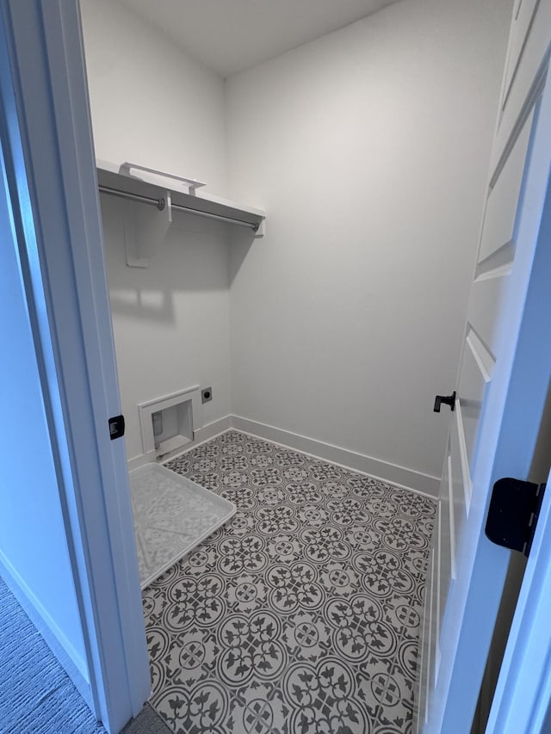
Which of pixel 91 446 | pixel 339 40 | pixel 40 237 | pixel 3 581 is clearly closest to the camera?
pixel 40 237

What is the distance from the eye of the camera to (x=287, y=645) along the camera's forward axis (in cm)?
116

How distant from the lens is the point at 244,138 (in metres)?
2.17

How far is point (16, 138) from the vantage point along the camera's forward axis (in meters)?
0.58

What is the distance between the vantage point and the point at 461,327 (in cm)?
171

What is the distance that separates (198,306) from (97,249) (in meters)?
1.66

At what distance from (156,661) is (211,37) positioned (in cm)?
286

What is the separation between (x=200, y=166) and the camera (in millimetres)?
2133

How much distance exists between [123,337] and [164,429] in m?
0.78

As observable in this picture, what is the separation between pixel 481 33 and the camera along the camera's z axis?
1.44 meters

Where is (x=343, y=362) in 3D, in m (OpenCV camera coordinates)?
(0.43, -0.03, 2.12)

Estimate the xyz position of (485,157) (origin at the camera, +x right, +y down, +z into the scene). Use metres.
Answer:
(0.96, -0.96, 1.52)

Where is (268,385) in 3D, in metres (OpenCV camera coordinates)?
(-0.06, 0.14, 2.50)

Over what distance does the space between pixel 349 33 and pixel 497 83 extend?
2.65 ft

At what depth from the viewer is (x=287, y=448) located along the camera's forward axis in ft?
8.10

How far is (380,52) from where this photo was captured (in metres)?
1.66

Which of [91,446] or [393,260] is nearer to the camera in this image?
[91,446]

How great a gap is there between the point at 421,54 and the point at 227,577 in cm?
255

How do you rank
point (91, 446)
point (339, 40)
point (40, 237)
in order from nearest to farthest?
point (40, 237) < point (91, 446) < point (339, 40)

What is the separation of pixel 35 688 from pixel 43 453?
83 cm

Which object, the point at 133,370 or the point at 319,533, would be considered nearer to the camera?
the point at 319,533

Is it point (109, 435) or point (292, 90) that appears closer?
point (109, 435)

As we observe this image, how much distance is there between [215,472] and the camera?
217cm
